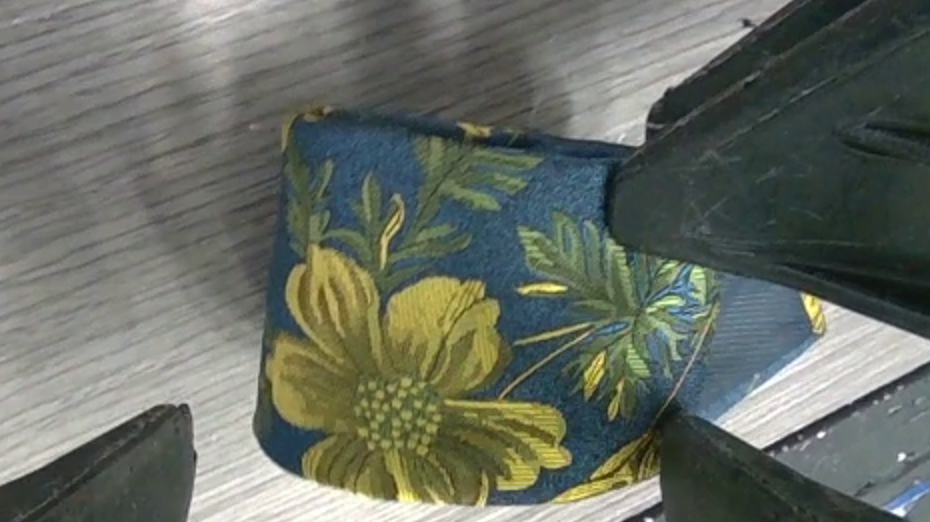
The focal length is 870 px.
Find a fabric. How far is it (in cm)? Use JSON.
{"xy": [489, 345], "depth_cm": 13.0}
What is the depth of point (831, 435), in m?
0.288
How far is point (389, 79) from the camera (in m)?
0.163
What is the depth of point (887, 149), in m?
0.106
